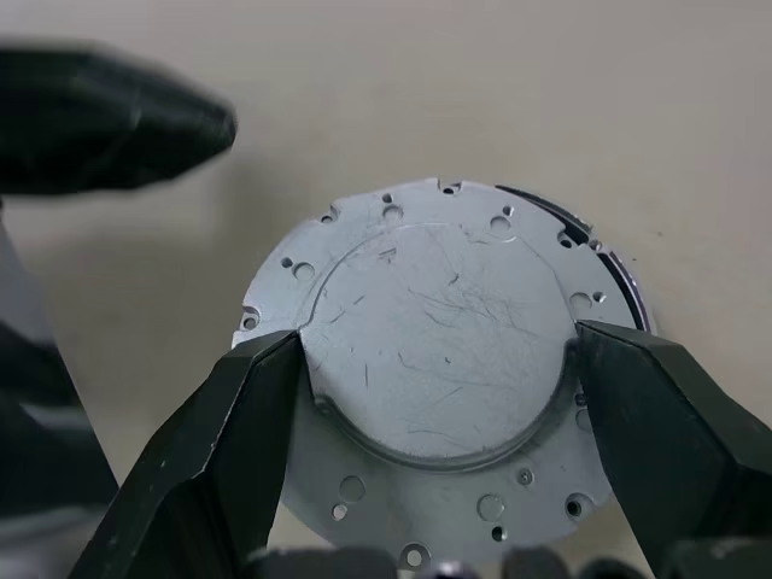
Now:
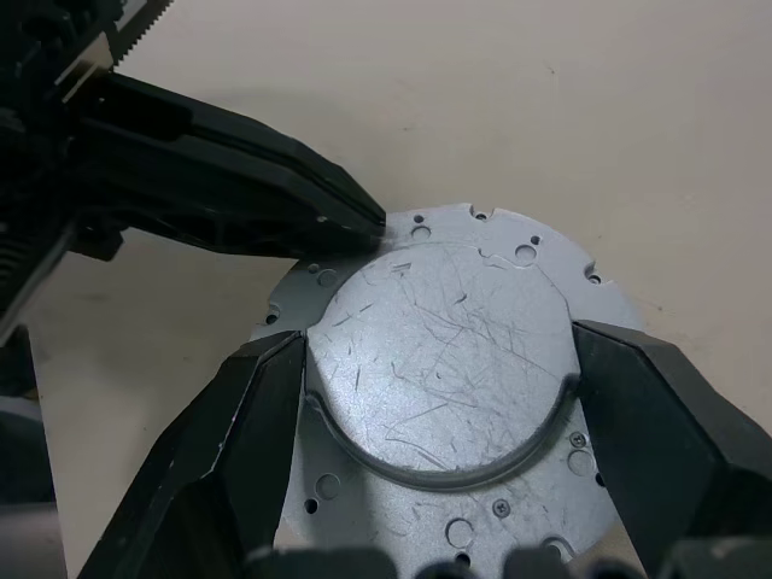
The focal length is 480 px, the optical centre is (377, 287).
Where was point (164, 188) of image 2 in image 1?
moved
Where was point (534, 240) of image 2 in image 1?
moved
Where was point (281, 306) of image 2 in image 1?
moved
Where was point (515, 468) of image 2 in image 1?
moved
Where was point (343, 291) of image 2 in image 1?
moved
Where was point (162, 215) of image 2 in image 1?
moved
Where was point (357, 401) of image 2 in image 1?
moved
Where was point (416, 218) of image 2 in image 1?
moved
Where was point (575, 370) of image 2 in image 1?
moved
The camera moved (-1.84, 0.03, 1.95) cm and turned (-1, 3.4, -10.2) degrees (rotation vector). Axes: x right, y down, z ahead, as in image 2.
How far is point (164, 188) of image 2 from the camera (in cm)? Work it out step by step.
Match in image 1: it moved, so can't triangulate
Depth ≈ 9.7 cm
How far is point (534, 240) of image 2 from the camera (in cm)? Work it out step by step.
Match in image 1: it moved, so can't triangulate
Depth ≈ 11.4 cm
